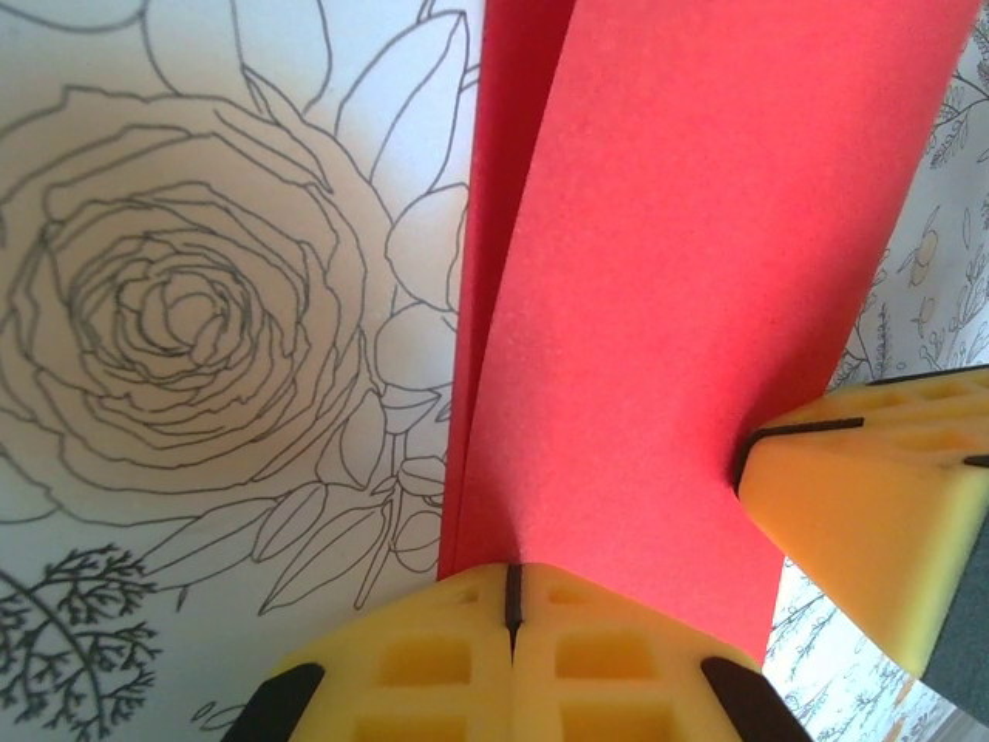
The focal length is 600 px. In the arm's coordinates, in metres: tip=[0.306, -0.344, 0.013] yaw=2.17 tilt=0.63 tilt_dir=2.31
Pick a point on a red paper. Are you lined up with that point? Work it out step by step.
Red paper: at (680, 279)
Going straight down, the gripper lands at: (508, 589)
Error right in the image ≈ 0.031 m
Error up in the image ≈ 0.045 m
Image right, in the arm's axes = (cos(yaw), sin(yaw)) = (cos(2.17), sin(2.17)) = (-0.564, 0.826)
Image up, in the arm's axes = (-sin(yaw), cos(yaw)) = (-0.826, -0.564)
Move = error right × image right + error up × image up = 0.031 × (-0.564, 0.826) + 0.045 × (-0.826, -0.564) = (-0.055, 0.000) m
Target = tip + move = (0.306, -0.344) + (-0.055, 0.000) = (0.251, -0.344) m
Length of the move = √((-0.055)² + 0.000²) = 0.055 m
Lined up (within 0.02 m)? 0.055 ≥ 0.02, so no
